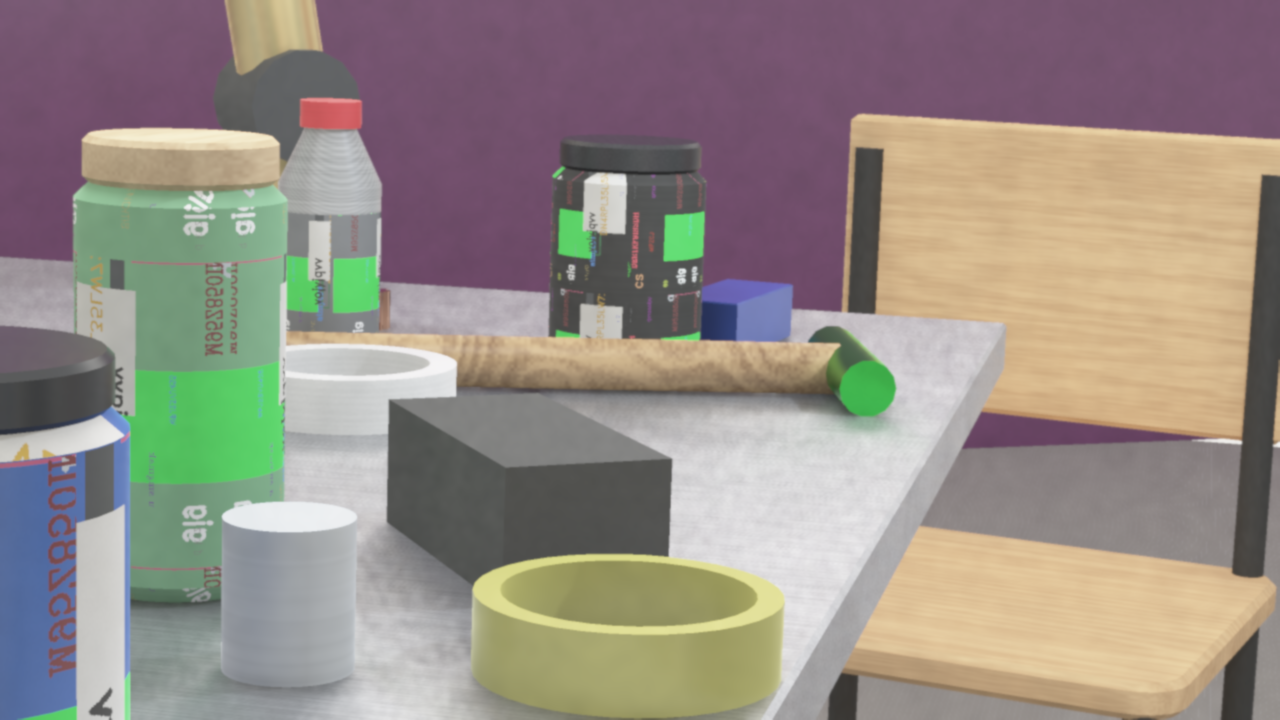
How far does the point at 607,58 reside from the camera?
4727 mm

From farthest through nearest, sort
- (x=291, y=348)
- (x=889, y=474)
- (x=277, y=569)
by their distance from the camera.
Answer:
1. (x=291, y=348)
2. (x=889, y=474)
3. (x=277, y=569)

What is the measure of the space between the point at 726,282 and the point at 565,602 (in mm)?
640

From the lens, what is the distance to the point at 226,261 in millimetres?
764

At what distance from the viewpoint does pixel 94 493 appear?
23.22 inches

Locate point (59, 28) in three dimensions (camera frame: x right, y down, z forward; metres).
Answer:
(-1.038, -0.593, 4.375)

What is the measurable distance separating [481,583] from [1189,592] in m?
1.508

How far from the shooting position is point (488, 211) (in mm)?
4697

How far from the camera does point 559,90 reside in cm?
470.5

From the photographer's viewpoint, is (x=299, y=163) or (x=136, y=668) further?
(x=299, y=163)

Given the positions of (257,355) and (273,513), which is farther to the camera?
(257,355)

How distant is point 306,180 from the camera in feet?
3.912

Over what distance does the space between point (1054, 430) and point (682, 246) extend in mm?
4052

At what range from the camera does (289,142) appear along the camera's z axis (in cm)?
138.7

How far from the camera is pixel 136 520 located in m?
0.772

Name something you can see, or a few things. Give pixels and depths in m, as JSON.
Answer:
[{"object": "jar", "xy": [627, 238], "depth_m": 1.228}, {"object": "cylinder", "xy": [288, 593], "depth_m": 0.691}]

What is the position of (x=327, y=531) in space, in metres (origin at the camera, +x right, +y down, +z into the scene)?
(-0.089, 0.049, 0.693)

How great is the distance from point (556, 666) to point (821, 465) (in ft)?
1.204
